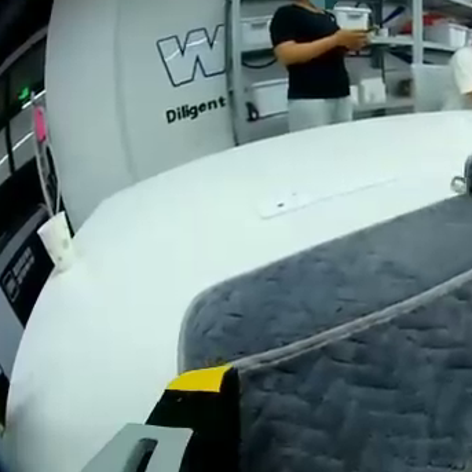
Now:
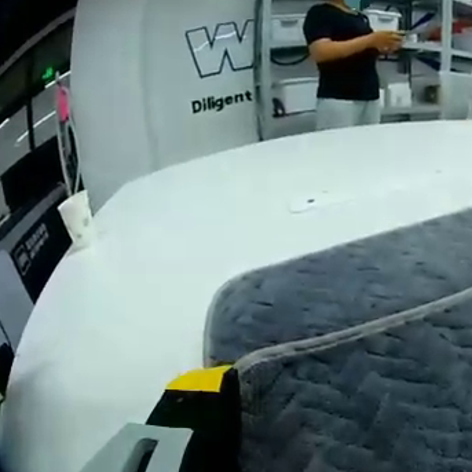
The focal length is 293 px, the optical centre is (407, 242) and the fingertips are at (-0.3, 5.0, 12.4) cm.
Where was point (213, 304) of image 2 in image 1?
[186, 319]
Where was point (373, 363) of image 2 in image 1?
[339, 371]
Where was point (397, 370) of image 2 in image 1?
[363, 377]
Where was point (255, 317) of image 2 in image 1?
[225, 329]
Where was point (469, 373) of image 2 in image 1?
[438, 376]
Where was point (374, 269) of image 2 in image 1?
[341, 272]
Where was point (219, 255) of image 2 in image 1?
[192, 266]
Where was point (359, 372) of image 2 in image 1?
[325, 381]
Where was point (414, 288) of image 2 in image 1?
[382, 289]
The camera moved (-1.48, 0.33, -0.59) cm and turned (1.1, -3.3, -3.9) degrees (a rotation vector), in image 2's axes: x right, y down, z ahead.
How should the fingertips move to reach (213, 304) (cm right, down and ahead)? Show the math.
Same point in image 1: (186, 319)
Lens distortion: too large to triangulate
Depth ≈ 19.3 cm
Right of the camera ≈ -15.4 cm
Down from the camera ≈ 4.9 cm
Offset = (right, down, depth) - fingertips = (-15.4, 4.9, 19.3) - (-0.3, 5.0, 12.4) = (-15.1, -0.1, 6.9) cm
Between the fingers? no
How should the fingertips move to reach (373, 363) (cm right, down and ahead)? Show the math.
Same point in image 1: (339, 371)
Lens distortion: too large to triangulate
Depth ≈ 15.6 cm
Right of the camera ≈ -1.9 cm
Down from the camera ≈ 6.9 cm
Offset = (right, down, depth) - fingertips = (-1.9, 6.9, 15.6) - (-0.3, 5.0, 12.4) = (-1.6, 1.9, 3.2) cm
Between the fingers? no
